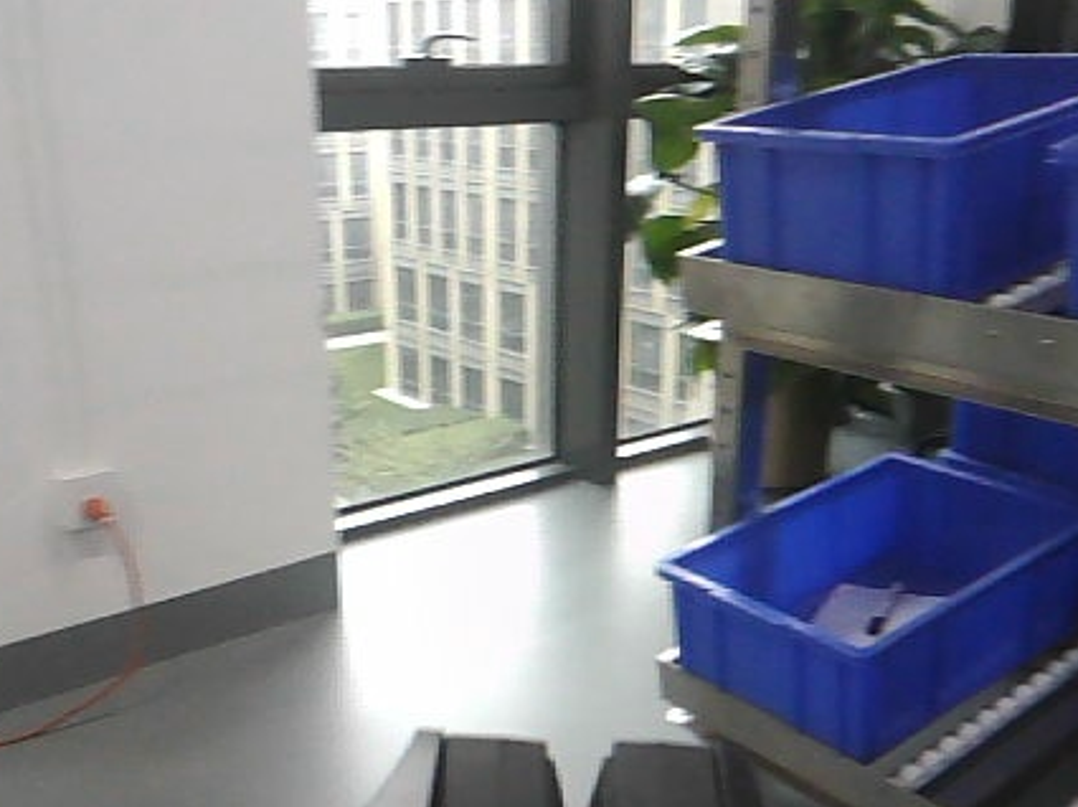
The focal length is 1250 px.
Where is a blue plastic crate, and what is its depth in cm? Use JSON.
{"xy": [972, 630], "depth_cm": 155.9}
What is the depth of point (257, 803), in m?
1.698
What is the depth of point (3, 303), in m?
1.883
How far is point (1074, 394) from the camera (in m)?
1.158
